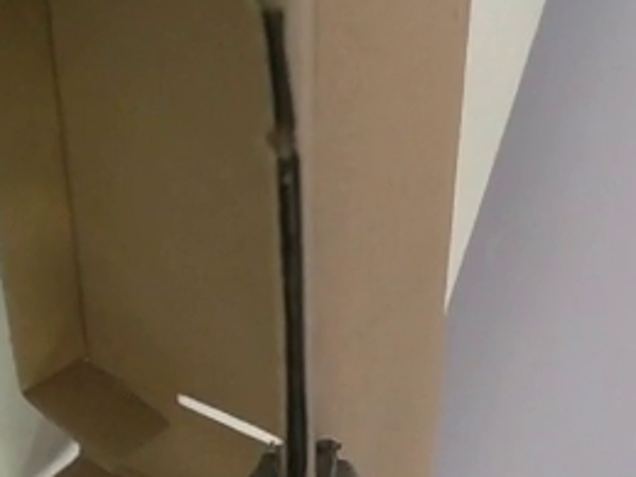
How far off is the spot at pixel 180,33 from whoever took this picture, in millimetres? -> 260
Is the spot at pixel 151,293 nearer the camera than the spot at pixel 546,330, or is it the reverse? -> spot at pixel 151,293
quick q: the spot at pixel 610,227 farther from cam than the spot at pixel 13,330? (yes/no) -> Yes
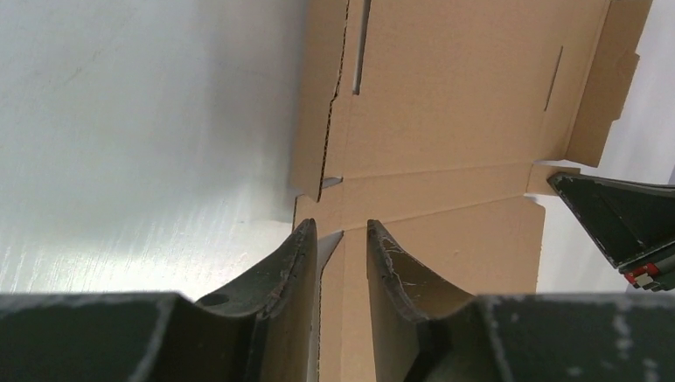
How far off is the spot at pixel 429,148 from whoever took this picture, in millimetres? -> 224
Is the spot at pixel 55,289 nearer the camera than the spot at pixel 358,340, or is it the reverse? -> spot at pixel 55,289
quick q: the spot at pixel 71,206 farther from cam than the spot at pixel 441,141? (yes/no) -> No
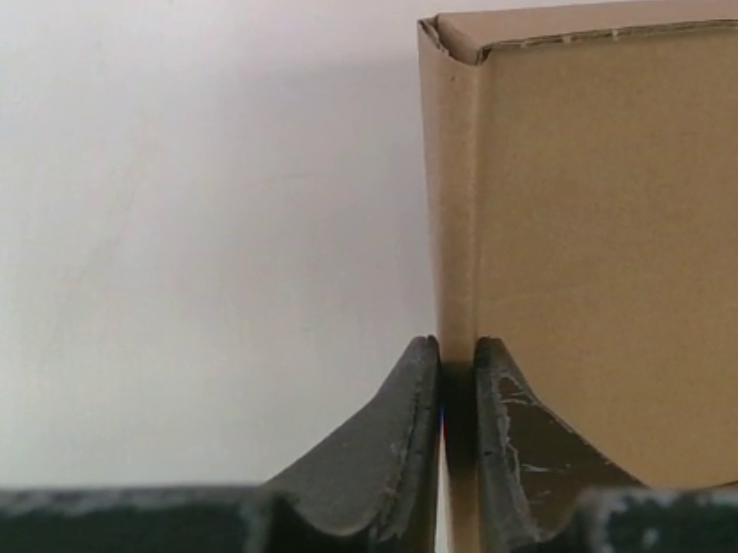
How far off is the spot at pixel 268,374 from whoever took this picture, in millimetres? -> 280
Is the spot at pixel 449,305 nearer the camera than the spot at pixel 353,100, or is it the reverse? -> spot at pixel 449,305
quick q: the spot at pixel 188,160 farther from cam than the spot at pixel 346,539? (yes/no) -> Yes
